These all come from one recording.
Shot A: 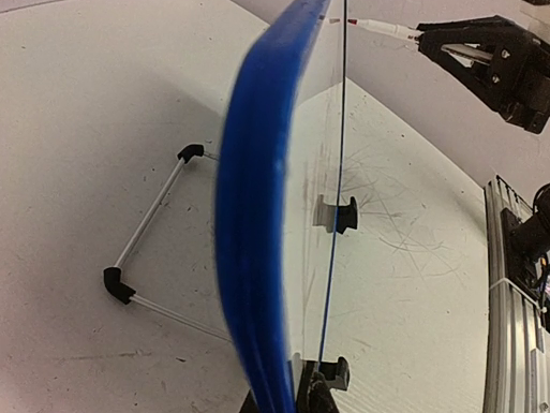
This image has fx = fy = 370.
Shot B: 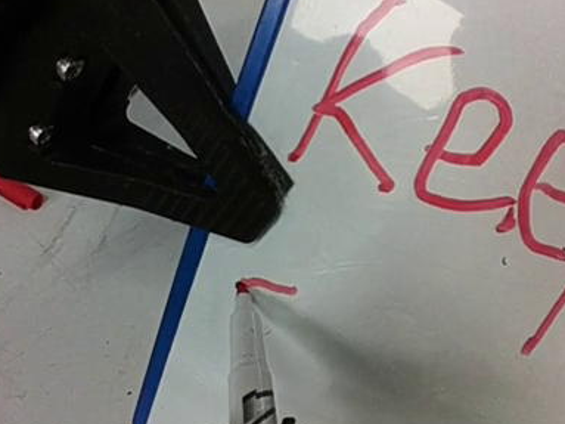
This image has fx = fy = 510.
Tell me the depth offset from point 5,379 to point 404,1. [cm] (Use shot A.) 41.3 centimeters
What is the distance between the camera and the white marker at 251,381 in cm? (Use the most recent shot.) 10.3 centimeters
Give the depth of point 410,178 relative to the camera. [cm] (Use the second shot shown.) 11.3 centimeters
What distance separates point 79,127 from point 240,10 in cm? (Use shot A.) 49.8 centimeters
